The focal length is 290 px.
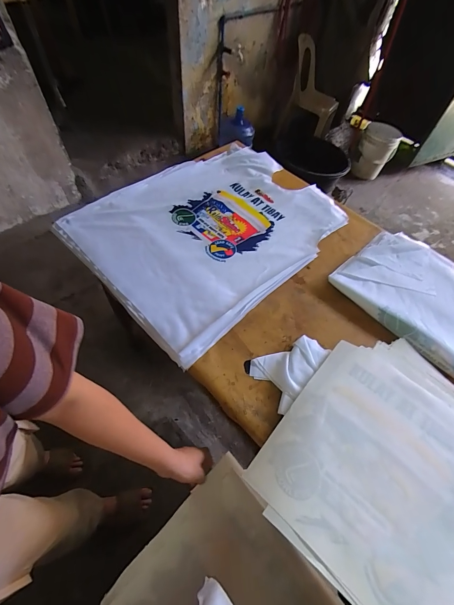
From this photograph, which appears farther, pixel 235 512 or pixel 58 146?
pixel 58 146

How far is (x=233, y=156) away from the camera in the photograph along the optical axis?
1.011 meters

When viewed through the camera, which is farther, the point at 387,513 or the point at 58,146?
the point at 58,146

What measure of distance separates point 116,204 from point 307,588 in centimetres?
96.7

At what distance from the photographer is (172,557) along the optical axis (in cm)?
54.1

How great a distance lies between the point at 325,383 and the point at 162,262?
1.532 ft

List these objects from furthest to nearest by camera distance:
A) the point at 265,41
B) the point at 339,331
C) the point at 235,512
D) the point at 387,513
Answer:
the point at 265,41, the point at 339,331, the point at 235,512, the point at 387,513

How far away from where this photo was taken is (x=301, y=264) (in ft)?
2.527

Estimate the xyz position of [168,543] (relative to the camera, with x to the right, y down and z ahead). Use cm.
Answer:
(-11.2, 46.2, 55.4)

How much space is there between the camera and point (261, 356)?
0.616 m

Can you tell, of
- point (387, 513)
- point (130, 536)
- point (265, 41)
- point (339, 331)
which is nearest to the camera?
point (387, 513)

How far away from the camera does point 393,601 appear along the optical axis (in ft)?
1.229

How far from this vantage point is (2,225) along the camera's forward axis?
160.3 centimetres

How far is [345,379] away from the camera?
56.6 cm

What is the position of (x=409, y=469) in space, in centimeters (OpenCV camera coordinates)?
(29.8, 27.4, 47.3)

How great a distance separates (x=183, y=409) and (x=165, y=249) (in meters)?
0.775

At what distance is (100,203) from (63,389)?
66.6 centimetres

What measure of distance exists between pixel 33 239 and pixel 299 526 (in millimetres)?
2073

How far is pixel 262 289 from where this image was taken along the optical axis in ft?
2.309

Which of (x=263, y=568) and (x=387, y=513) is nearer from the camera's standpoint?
(x=387, y=513)

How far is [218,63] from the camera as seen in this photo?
185.2cm

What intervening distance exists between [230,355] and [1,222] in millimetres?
1686

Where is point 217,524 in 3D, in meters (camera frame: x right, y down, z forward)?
(-0.018, 0.435, 0.567)
